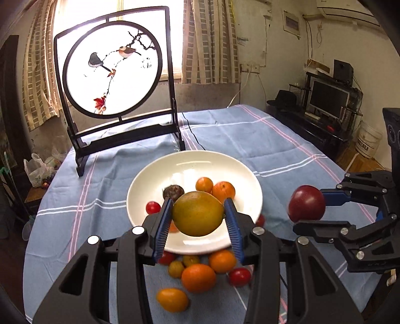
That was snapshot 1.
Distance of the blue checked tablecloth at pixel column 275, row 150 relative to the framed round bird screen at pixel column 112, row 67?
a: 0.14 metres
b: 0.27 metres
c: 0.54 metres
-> c
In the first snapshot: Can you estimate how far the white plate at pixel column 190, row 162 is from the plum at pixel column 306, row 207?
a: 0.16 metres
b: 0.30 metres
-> b
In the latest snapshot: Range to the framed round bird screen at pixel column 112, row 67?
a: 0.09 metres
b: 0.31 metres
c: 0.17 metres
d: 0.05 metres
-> b
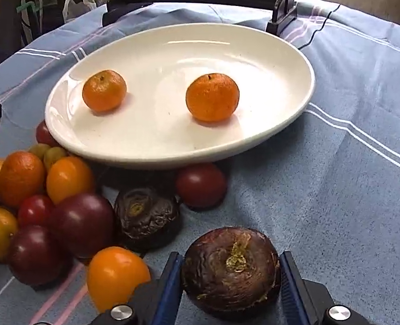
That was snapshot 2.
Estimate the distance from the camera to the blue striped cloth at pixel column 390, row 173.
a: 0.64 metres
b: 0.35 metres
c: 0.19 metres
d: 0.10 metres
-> c
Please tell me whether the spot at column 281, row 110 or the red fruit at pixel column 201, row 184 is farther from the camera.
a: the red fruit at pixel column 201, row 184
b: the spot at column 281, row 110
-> b
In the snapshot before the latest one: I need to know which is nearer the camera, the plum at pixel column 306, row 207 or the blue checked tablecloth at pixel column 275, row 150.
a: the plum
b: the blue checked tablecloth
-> a
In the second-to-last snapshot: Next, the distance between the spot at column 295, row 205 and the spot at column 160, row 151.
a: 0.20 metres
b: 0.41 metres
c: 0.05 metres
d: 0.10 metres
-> b
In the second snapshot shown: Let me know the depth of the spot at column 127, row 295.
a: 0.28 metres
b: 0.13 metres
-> b
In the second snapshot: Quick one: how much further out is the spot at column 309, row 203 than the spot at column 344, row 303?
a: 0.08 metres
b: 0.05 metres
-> b
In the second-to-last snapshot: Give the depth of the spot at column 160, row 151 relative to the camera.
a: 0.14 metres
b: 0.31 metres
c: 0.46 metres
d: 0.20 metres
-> c
